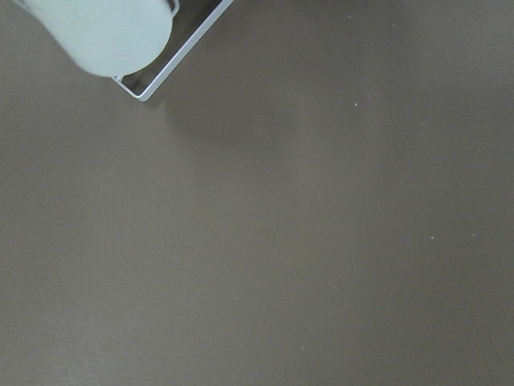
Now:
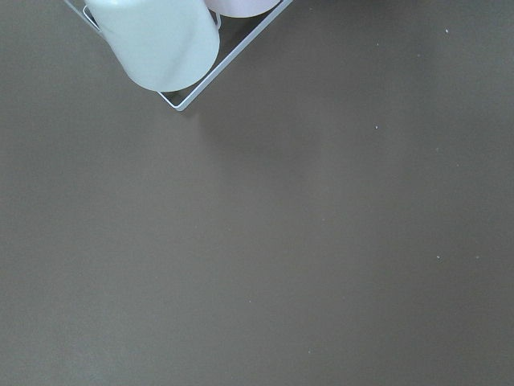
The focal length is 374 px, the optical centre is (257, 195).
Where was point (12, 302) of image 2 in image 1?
out of view
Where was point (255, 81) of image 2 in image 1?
[223, 64]
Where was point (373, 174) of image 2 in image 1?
[356, 154]
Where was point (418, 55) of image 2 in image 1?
[394, 24]
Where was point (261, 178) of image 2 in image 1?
[236, 167]
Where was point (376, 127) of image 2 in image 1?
[355, 104]
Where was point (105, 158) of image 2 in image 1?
[66, 157]
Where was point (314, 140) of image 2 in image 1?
[290, 122]
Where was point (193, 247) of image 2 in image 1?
[167, 247]
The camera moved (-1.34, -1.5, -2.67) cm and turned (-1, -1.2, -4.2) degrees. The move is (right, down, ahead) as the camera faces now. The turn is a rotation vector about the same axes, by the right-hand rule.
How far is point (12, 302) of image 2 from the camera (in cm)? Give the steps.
In image 1: out of view, so can't triangulate
Estimated depth ≈ 36.7 cm
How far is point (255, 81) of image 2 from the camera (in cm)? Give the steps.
In image 1: (223, 64)
Lens distortion: small
With the camera's turn undone = (223, 64) rotated by (1, 1.2, 4.2) degrees = (241, 55)
Disparity in y = 55 − 81 = -26 px
Pixels from centre = 55 − 195 = -140 px
Depth = (focal length × move down − pixels from centre × move ahead) ÷ disparity = (374 × (-1.5) − (-140) × (-2.67)) ÷ (-26) = (-561 − 373.8) ÷ (-26) = -934.8 ÷ (-26) = 36.0 cm
